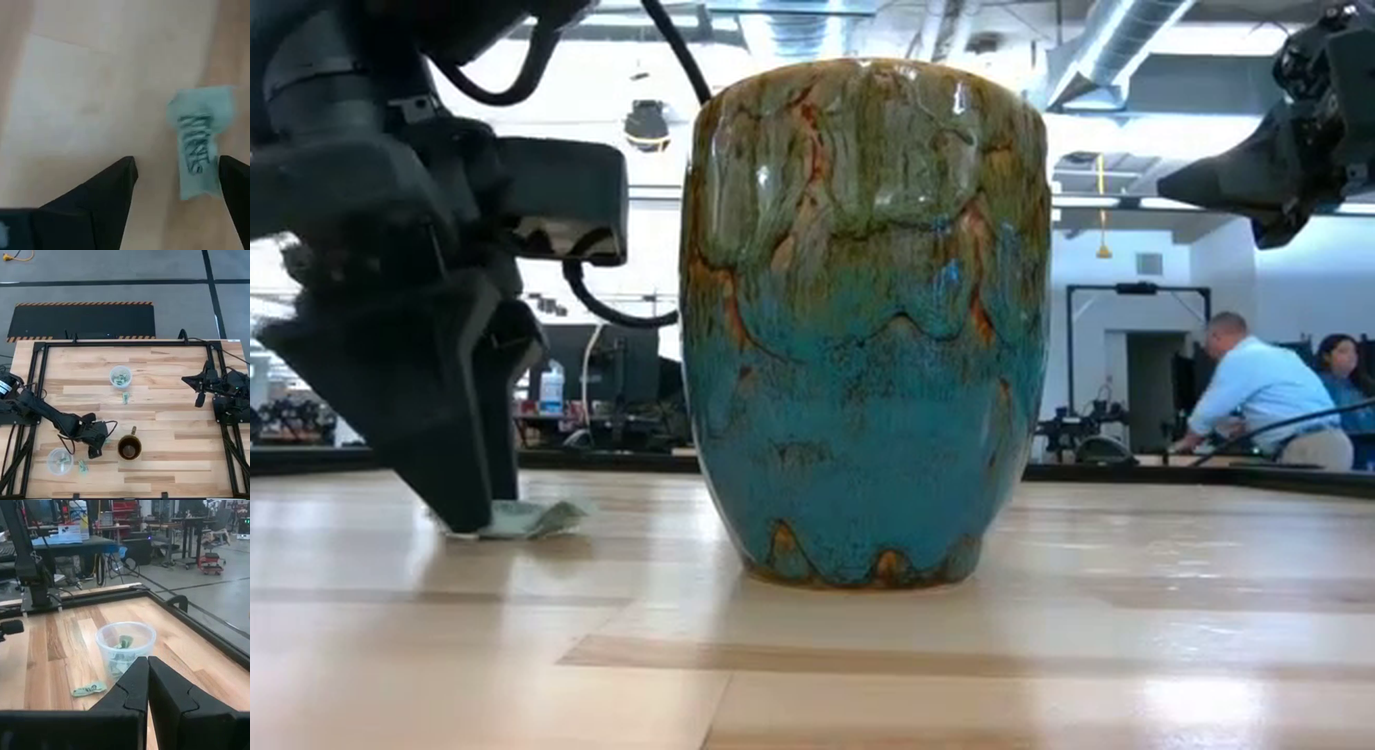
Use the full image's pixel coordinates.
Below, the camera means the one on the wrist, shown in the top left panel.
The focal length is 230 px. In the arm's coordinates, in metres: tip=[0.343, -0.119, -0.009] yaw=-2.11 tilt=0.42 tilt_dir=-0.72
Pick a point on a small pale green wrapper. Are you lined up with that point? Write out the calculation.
Small pale green wrapper: at (200, 141)
Spot straight below the gripper: (177, 166)
Gap right in the picture ≈ 0.009 m
Gap up in the picture ≈ 0.011 m
Picture right, in the arm's axes = (cos(yaw), sin(yaw)) = (cos(-2.11), sin(-2.11)) = (-0.513, -0.858)
Picture up, in the arm's axes = (-sin(yaw), cos(yaw)) = (0.858, -0.513)
Move = gap right * picture right + gap up * picture up = 0.009 * (-0.513, -0.858) + 0.011 * (0.858, -0.513) = (0.005, -0.013) m
Target = tip + move = (0.343, -0.119) + (0.005, -0.013) = (0.348, -0.132) m
Length of the move = sqrt(0.005^2 + (-0.013)^2) = 0.014 m
Lined up (within 0.02 m)? 0.014 < 0.02, so yes
